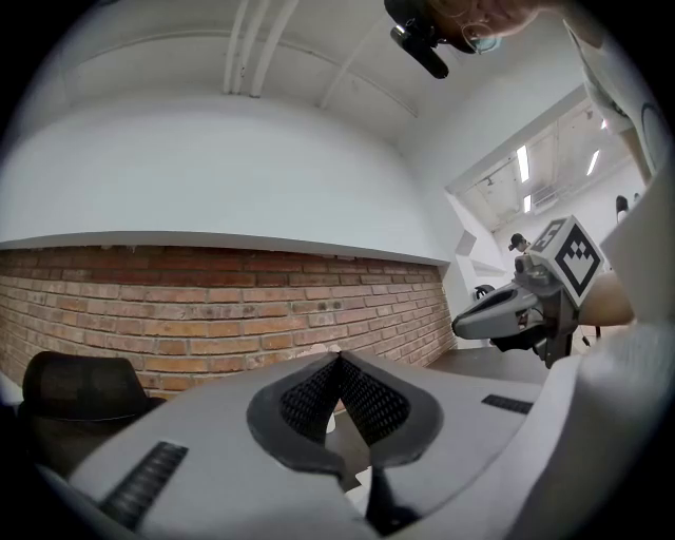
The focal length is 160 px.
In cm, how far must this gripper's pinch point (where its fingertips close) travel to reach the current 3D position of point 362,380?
3.3

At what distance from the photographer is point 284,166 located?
0.66 metres

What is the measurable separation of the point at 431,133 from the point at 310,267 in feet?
6.76

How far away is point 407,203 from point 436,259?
0.51m

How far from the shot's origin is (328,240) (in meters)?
0.63

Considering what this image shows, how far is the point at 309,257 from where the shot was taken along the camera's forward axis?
0.72 m

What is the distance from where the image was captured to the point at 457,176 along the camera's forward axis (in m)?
1.18

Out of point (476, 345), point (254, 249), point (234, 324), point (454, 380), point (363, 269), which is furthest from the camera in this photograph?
point (476, 345)

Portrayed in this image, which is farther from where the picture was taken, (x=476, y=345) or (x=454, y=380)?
(x=476, y=345)

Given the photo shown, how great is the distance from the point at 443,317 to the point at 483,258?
176.6cm

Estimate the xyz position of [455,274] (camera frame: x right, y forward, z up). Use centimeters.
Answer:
(97.0, 115.6, -3.6)

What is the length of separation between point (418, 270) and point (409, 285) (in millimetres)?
194

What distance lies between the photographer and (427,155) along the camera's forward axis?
1.42 meters

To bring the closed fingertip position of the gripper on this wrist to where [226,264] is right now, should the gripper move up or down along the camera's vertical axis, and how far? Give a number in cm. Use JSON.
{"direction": "up", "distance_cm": 7.7}

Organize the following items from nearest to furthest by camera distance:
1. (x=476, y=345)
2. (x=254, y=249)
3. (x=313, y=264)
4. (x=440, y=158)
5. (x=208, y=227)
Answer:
(x=208, y=227) → (x=254, y=249) → (x=313, y=264) → (x=476, y=345) → (x=440, y=158)

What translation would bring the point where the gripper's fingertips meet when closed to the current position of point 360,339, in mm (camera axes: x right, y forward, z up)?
(89, 580, -262)

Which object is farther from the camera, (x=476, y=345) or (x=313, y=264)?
(x=476, y=345)

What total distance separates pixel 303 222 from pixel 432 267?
1.18 m

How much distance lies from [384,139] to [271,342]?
2469 mm

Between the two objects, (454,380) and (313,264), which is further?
(313,264)

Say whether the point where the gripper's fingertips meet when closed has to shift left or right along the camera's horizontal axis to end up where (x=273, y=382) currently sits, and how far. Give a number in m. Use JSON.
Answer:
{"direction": "left", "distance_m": 0.036}

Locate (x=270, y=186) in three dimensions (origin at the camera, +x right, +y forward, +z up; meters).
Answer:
(-0.282, 0.583, 0.350)

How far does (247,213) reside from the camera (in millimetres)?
495

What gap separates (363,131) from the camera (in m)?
1.46

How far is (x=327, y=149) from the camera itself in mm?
906

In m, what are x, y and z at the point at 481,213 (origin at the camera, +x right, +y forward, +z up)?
(3.297, 2.829, 1.319)

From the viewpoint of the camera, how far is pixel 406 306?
92.0 cm
